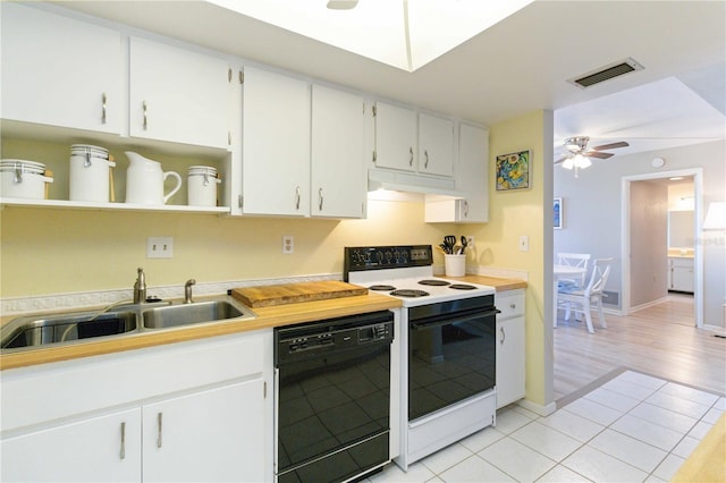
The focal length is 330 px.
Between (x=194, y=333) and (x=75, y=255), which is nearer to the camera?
(x=194, y=333)

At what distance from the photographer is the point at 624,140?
14.5 feet

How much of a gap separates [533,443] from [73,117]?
2.93 meters

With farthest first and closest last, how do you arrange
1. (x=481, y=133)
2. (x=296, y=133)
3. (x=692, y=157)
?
(x=692, y=157) → (x=481, y=133) → (x=296, y=133)

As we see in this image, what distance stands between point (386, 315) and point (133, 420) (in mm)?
1136

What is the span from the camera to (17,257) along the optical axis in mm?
1500

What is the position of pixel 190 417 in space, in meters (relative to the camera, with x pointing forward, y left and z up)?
(1.31, 0.68, -0.69)

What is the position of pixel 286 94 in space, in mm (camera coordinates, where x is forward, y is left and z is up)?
(1854, 426, 817)

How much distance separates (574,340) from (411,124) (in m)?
3.44

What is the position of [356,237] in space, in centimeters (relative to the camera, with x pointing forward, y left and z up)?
(244, 5, 3)

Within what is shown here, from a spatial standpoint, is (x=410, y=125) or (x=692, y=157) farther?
(x=692, y=157)

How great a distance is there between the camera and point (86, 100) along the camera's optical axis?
1.38 metres

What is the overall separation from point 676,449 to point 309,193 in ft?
8.78

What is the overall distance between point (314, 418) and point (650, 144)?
575 cm

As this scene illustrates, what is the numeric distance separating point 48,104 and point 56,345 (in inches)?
36.6

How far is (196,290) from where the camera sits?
1.87m

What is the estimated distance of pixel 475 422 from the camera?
84.1 inches

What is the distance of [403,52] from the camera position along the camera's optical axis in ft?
6.09

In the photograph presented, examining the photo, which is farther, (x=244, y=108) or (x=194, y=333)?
(x=244, y=108)

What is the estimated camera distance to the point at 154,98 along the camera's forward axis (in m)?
1.51

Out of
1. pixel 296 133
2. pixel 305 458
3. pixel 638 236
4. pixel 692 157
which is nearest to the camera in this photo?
pixel 305 458

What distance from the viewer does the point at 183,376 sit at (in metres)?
1.29

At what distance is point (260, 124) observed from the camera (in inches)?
69.9
